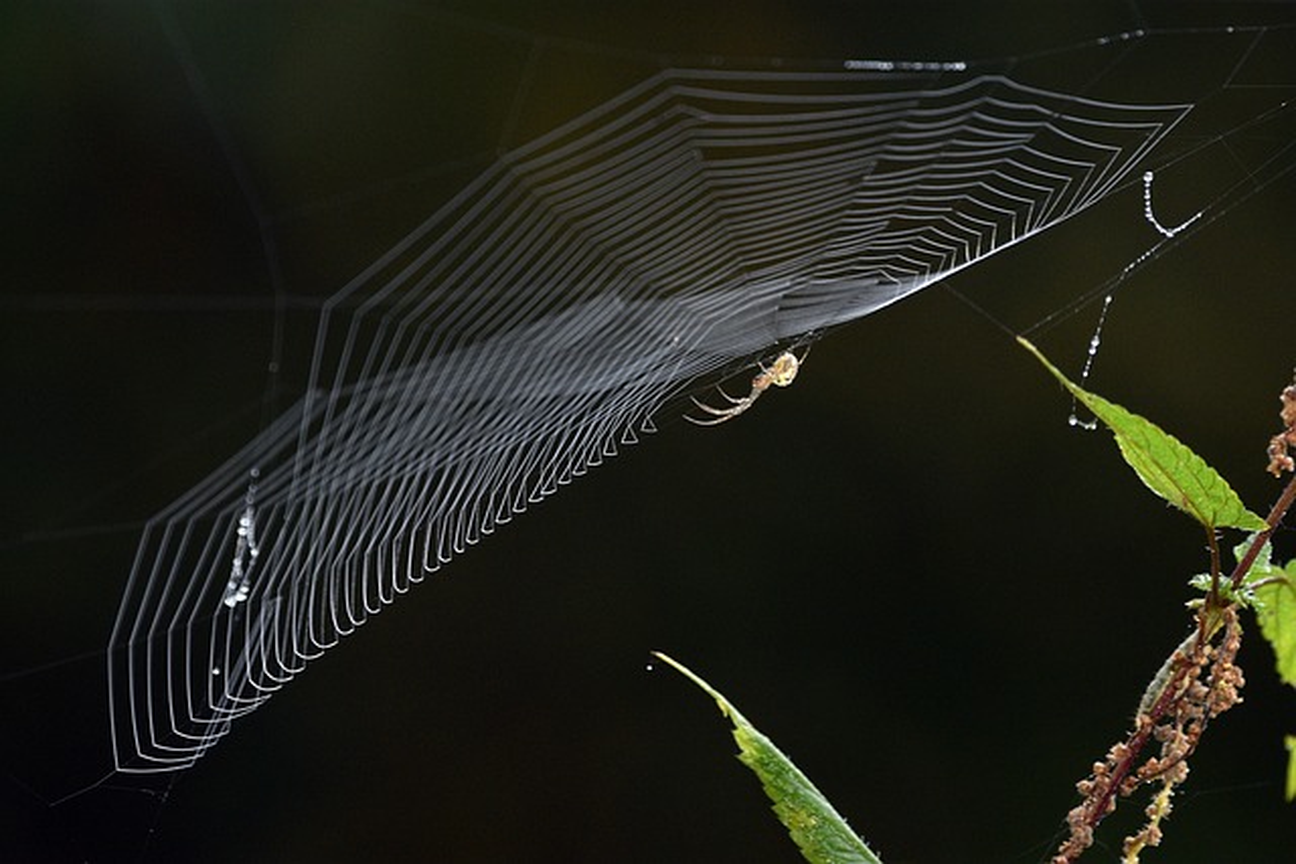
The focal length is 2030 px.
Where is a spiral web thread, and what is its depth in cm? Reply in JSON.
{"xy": [578, 342], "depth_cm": 28.3}
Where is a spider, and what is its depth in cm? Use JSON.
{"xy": [758, 387], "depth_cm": 30.2}
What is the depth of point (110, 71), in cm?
31.9
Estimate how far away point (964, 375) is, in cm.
35.3
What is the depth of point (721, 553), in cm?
35.3
